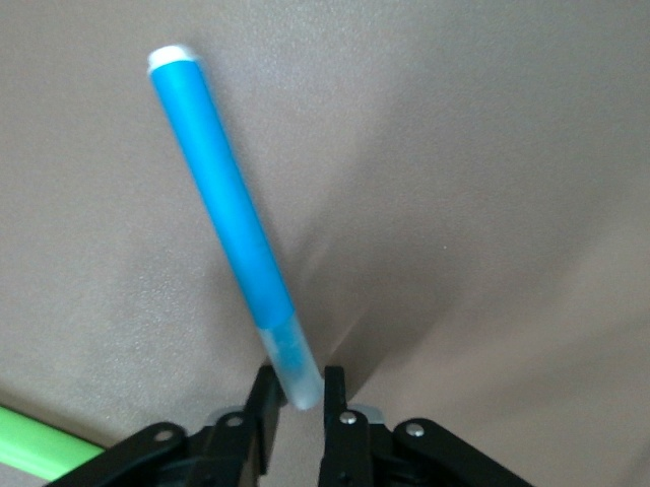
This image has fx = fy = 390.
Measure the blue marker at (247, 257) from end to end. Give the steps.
Physical size ≈ 13.4 cm
Edge pixels: (166, 47), (305, 408)
Size in the image = √((305 − 166)² + (408 − 47)²) = 387 px
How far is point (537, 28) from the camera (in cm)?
13.6
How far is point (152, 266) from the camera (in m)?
0.146
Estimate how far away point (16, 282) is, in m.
0.144
